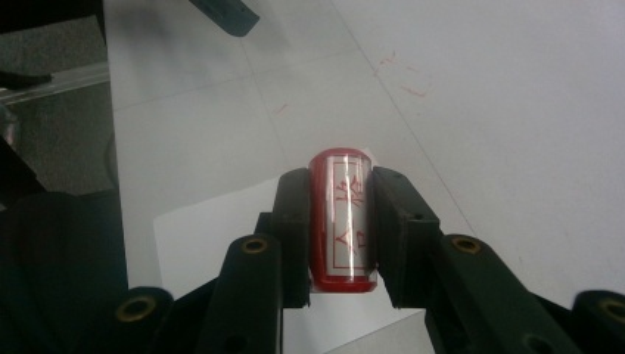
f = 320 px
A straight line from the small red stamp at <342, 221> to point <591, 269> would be 19 centimetres long.
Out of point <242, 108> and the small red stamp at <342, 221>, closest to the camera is the small red stamp at <342, 221>.
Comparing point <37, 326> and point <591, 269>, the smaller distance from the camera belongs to point <591, 269>.
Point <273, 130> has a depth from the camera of 23 centimetres.
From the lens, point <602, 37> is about 28 centimetres away.
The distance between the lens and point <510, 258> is 19 centimetres.
